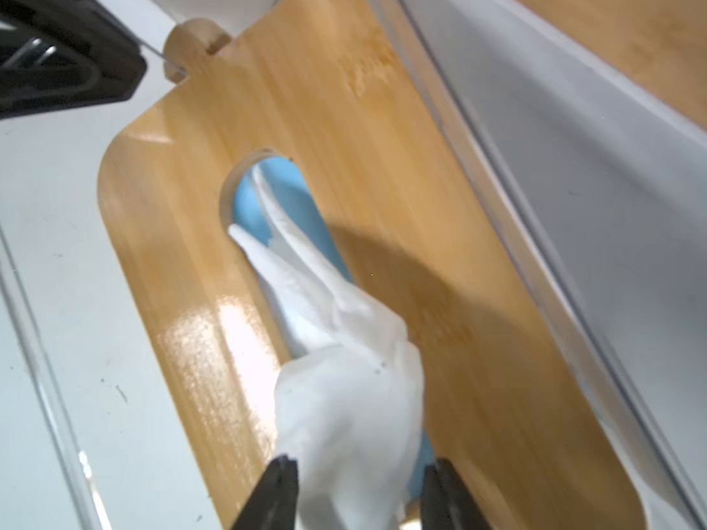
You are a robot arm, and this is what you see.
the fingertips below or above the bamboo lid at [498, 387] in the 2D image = below
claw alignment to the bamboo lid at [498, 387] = 3.8 centimeters right, 0.5 centimeters up
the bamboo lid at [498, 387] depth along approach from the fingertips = 2.1 centimeters
